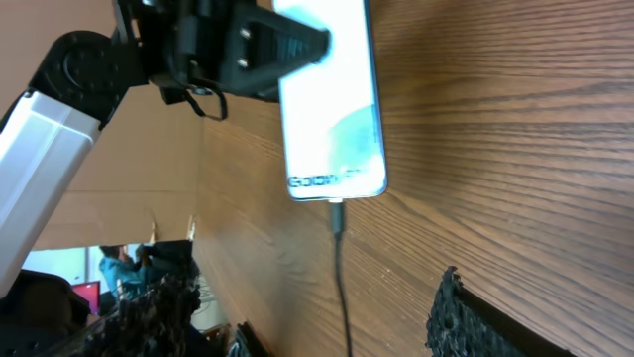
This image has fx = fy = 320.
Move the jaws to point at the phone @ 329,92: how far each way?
Right 0.8 centimeters, up 3.7 centimeters.

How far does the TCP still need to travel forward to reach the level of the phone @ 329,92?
12.7 centimeters.

